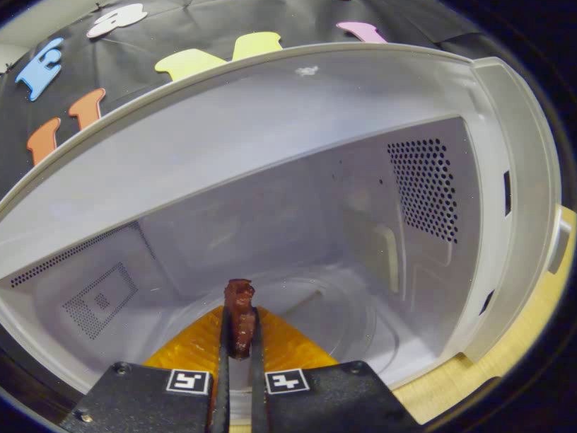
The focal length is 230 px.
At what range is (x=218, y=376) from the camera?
0.063m

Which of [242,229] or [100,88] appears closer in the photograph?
[242,229]

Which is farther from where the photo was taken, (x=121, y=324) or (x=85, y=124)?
(x=85, y=124)

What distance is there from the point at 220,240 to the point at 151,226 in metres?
0.100

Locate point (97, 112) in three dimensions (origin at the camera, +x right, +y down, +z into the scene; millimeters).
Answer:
(-446, -306, 350)

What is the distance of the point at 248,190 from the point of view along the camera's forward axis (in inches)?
10.93

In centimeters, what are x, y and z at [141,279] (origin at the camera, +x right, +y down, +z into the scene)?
(-18.0, 9.1, 22.7)

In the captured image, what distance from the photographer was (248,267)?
0.301m

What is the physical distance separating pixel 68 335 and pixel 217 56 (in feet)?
2.211

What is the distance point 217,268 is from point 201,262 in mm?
24

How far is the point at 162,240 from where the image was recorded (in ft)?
0.887

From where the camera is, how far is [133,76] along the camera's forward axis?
367mm

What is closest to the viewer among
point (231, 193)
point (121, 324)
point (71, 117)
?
point (121, 324)

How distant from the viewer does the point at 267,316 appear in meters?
0.121

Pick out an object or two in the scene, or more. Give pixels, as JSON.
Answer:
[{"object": "white box-shaped microwave oven", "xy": [272, 173]}]

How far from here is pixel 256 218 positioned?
288 millimetres

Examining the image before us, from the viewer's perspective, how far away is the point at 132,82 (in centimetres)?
36.8

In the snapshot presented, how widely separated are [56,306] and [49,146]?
59.8 centimetres
